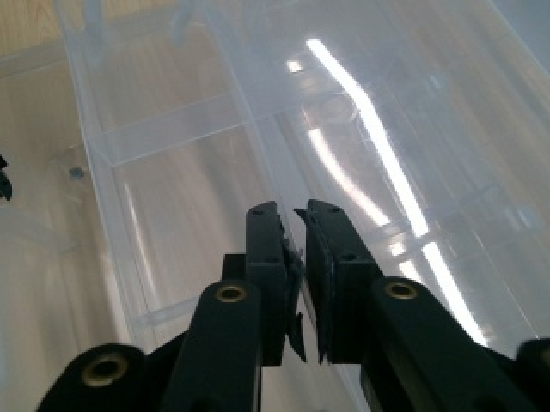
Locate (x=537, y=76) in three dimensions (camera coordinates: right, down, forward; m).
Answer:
(0.249, -0.124, 0.363)

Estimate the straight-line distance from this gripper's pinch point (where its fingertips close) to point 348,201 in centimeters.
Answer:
19.0

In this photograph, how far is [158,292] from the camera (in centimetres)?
28.6

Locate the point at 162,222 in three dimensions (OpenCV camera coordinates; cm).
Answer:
(-9.4, 1.3, 30.6)

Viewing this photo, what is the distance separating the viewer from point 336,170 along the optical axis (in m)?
0.302

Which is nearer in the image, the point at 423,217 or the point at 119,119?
the point at 423,217

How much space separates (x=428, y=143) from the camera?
1.049 ft

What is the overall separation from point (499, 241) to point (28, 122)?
16.80 inches

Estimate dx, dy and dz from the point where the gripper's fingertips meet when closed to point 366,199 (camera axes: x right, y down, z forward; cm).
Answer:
(6.8, -1.1, 18.5)

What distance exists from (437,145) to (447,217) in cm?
6.3

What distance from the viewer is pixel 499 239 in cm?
31.3

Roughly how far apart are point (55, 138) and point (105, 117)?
4.8 centimetres

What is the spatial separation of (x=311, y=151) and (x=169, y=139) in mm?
129

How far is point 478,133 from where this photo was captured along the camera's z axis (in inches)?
12.95

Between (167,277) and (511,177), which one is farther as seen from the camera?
(511,177)

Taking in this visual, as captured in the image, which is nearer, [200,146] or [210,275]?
[210,275]

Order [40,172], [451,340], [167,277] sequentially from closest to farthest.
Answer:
[451,340], [167,277], [40,172]

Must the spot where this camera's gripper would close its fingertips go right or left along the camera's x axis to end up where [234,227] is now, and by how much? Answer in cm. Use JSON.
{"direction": "left", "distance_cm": 3.8}

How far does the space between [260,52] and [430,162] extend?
0.585 ft

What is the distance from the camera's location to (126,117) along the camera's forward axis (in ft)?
1.120

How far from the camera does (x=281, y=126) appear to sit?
1.035 ft

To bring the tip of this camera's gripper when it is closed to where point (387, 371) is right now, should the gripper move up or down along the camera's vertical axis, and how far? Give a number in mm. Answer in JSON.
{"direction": "down", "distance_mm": 21}

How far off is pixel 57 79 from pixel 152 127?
0.113m

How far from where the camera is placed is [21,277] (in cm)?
28.6

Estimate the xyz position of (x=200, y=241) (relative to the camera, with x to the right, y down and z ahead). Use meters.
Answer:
(-0.061, 0.029, 0.302)

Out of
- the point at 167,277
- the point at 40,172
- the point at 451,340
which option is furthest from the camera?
the point at 40,172

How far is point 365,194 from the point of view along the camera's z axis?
0.299 metres
